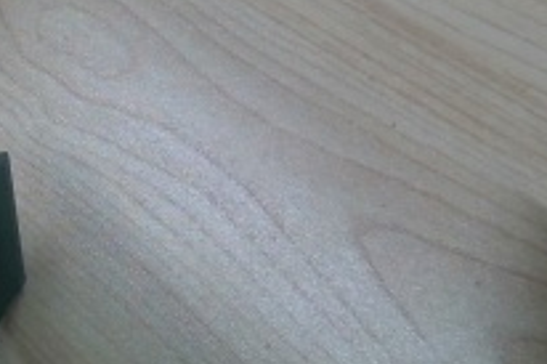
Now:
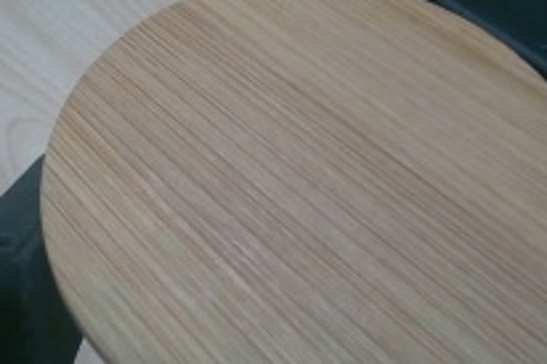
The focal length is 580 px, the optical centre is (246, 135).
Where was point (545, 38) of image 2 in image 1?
out of view
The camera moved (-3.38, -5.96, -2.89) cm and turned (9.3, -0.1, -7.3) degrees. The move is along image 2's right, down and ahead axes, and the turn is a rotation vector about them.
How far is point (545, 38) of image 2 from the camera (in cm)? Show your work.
Same point in image 1: out of view, so can't triangulate
Depth ≈ 20.9 cm
